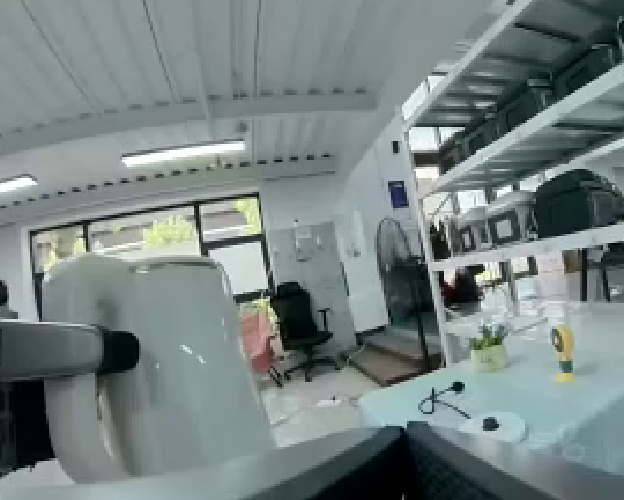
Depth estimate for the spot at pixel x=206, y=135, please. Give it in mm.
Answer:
4232 mm from the camera.
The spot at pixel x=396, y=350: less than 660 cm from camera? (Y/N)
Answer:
Y
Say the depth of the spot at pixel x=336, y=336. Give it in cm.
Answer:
Close to 469.1 cm.
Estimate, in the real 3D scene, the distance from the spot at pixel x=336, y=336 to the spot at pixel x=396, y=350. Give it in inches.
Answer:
50.6 in
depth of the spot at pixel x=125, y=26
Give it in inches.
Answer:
The camera is 88.2 in from the spot at pixel x=125, y=26.
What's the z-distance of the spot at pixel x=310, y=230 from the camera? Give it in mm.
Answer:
The camera is 5027 mm from the spot at pixel x=310, y=230.
